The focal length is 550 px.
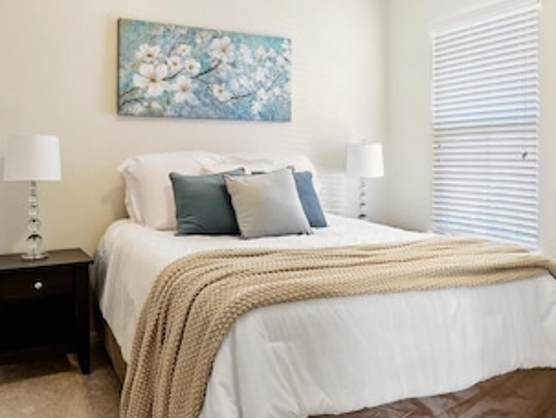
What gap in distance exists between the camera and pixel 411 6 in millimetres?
3844

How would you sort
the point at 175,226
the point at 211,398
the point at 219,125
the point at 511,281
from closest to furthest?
the point at 211,398 → the point at 511,281 → the point at 175,226 → the point at 219,125

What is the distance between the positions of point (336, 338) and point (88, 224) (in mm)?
2107

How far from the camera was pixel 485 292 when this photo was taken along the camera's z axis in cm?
191

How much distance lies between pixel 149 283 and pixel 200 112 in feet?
5.35

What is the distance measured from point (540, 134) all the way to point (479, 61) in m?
0.64

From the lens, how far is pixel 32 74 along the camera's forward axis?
3.05 m

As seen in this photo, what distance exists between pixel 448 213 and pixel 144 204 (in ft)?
6.47

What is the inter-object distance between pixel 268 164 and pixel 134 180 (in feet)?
2.65

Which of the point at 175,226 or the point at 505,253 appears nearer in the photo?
the point at 505,253

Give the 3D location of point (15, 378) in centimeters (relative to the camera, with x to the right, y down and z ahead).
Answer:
(-128, 82, 284)

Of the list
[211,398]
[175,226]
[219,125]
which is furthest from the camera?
[219,125]

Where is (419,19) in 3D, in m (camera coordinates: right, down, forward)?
(1.01, -1.37, 3.78)

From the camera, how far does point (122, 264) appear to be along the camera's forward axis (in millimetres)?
2588

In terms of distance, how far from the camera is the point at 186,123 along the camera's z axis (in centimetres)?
348

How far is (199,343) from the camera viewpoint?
154 cm

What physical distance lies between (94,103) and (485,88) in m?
2.37

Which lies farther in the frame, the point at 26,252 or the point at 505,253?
the point at 26,252

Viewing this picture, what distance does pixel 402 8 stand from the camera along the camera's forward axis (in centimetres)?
393

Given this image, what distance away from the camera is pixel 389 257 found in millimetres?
2014

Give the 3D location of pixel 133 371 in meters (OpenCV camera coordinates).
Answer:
(-0.48, 0.53, 1.90)

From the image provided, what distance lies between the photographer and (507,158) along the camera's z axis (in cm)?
321

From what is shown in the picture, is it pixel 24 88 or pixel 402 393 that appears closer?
pixel 402 393
